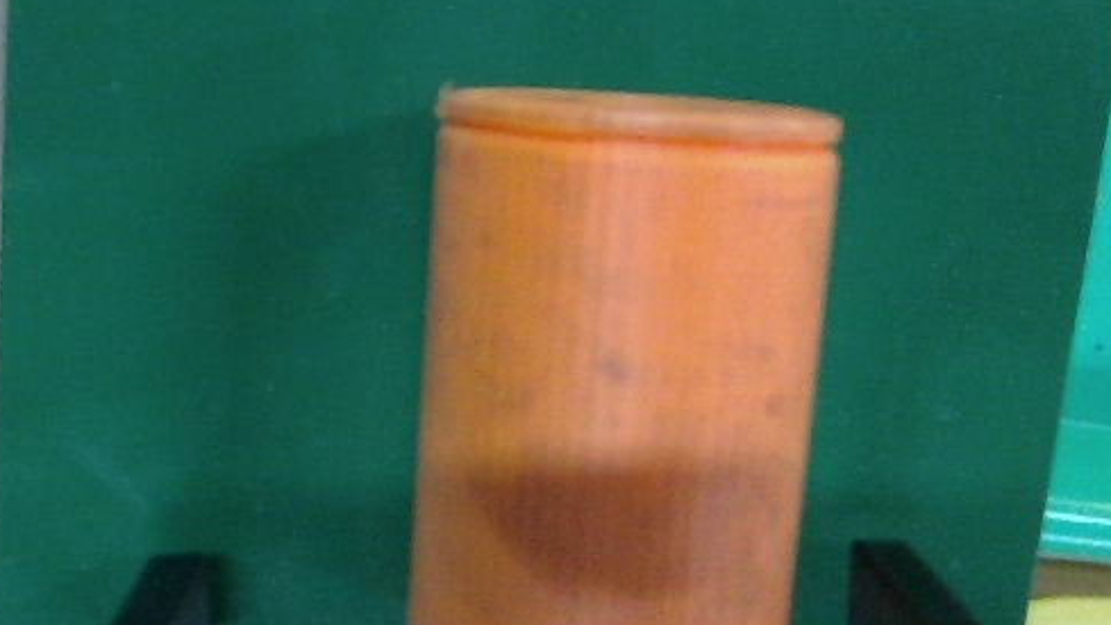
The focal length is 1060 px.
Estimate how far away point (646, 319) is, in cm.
12.1
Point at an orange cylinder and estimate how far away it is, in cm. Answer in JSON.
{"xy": [628, 260], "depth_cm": 12.0}
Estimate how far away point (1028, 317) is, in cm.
15.1
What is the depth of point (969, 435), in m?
0.153
